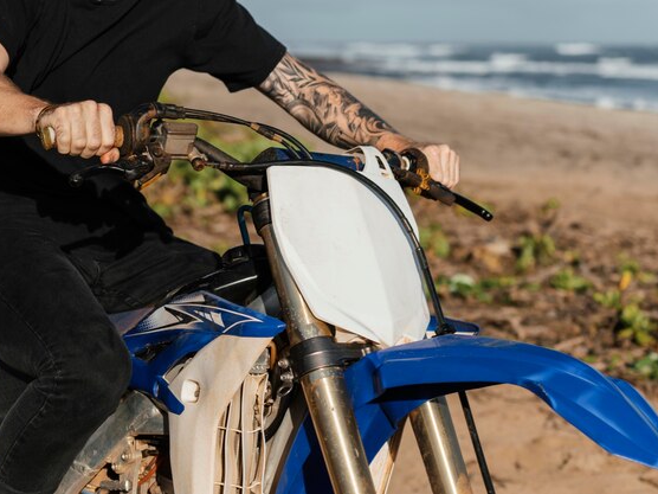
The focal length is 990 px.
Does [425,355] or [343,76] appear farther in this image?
[343,76]

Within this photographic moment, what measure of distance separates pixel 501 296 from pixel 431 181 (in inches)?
160

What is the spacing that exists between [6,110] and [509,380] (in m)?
1.34

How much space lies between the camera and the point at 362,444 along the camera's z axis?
7.36 ft

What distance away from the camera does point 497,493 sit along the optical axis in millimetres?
4115

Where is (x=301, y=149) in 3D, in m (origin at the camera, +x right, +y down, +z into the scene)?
(-0.07, -0.24, 2.45)

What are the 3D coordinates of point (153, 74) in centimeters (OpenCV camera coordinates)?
(-54, -53, 308)

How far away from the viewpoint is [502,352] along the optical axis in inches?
82.8

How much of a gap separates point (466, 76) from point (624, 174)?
31606 millimetres

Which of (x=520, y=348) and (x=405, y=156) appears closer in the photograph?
(x=520, y=348)

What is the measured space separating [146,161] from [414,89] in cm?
2430

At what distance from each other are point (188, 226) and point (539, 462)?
4327 millimetres

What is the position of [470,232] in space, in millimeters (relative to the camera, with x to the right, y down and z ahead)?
(1135, -114, 7970)

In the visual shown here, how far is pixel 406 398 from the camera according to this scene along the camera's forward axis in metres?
2.29

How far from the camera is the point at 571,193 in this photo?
1077 centimetres

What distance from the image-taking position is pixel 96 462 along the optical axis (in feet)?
8.43

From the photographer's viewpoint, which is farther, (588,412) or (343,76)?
(343,76)

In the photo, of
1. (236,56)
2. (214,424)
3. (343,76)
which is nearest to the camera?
(214,424)

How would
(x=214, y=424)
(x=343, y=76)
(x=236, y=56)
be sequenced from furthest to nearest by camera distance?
(x=343, y=76) → (x=236, y=56) → (x=214, y=424)

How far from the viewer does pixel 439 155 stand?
9.35 feet

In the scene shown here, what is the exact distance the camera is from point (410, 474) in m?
4.24

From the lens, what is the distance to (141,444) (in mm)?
2606

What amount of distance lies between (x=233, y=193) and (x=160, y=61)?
5438mm
